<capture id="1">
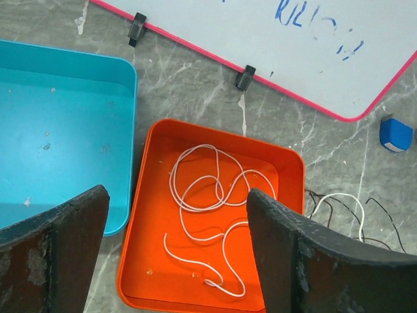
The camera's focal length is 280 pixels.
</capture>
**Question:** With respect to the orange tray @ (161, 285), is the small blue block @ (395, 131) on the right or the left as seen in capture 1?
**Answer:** Right

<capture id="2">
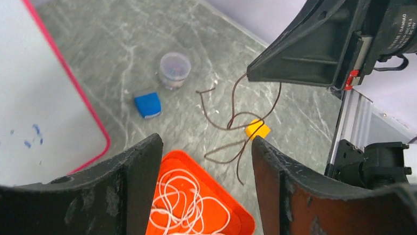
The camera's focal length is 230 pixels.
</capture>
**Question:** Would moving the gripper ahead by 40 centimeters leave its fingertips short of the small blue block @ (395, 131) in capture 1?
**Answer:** No

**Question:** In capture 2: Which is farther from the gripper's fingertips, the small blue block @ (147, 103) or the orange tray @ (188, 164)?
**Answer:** The small blue block

